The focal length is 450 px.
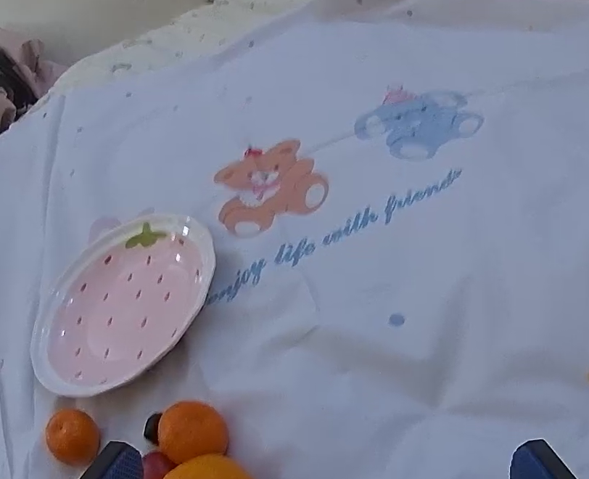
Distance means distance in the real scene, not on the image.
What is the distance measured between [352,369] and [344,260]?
93mm

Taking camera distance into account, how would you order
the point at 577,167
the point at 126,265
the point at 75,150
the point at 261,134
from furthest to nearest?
the point at 75,150 > the point at 261,134 > the point at 126,265 > the point at 577,167

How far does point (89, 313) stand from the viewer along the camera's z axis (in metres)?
0.403

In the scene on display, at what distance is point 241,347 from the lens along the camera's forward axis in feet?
1.012

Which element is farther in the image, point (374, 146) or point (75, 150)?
point (75, 150)

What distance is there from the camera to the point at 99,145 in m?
0.623

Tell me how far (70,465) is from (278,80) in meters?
0.528

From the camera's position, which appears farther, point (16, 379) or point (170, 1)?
point (170, 1)

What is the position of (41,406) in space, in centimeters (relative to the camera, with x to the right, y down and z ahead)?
(-22.5, 13.4, 32.7)

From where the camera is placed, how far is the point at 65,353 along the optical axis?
0.365 metres

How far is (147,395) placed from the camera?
0.308 meters

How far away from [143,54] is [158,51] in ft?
0.116

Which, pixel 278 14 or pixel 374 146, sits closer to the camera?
pixel 374 146

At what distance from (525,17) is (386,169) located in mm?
395

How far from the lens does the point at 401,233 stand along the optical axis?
33.4cm

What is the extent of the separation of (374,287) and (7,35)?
1483 mm

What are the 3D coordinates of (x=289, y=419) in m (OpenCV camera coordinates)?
(-0.004, 0.108, 0.256)

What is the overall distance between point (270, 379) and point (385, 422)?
0.083m

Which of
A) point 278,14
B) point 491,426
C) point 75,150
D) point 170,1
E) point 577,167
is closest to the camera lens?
point 491,426

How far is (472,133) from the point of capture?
0.390 meters

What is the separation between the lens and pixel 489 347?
0.798 feet

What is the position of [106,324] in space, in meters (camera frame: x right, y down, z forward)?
(-0.176, 0.073, 0.386)

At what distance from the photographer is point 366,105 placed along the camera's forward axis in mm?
483
